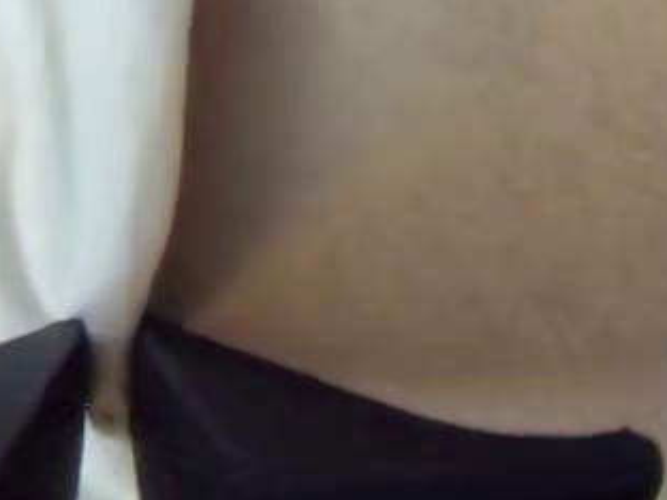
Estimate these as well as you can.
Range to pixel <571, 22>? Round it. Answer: 4 inches
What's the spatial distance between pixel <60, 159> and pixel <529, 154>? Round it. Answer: 3 inches
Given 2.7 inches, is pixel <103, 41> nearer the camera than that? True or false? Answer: false
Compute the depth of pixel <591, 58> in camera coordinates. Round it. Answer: 4 inches
